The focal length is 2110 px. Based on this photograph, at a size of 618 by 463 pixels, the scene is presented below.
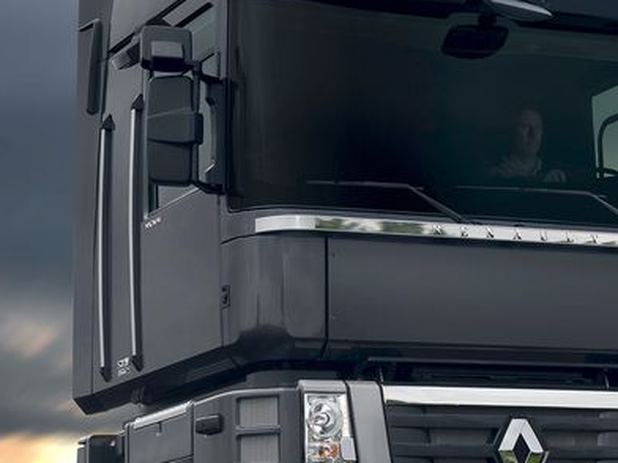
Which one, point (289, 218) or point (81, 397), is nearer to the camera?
point (289, 218)

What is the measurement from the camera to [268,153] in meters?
9.62

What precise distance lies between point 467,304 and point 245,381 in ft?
3.59

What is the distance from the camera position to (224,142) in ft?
31.8

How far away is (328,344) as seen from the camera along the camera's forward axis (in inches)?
373

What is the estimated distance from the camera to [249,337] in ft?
31.1

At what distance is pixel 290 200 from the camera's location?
9.53 metres

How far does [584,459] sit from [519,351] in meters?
0.60

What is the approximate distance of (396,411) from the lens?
9501 millimetres

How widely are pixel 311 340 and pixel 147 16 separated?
239 centimetres

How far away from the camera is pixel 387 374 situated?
31.9ft

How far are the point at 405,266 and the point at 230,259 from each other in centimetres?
80

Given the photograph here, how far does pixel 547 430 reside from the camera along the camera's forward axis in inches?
386

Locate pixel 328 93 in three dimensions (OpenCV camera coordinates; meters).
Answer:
(0.09, -0.63, 9.75)

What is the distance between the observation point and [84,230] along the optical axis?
11.7 meters

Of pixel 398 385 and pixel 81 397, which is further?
pixel 81 397

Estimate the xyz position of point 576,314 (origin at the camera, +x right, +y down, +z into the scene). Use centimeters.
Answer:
(126, 39, 994)

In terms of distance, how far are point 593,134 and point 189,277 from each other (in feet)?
6.90

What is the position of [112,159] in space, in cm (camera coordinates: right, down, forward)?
(-104, -38, 1128)

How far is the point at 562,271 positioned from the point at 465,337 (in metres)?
0.60

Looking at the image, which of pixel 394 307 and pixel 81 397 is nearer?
pixel 394 307
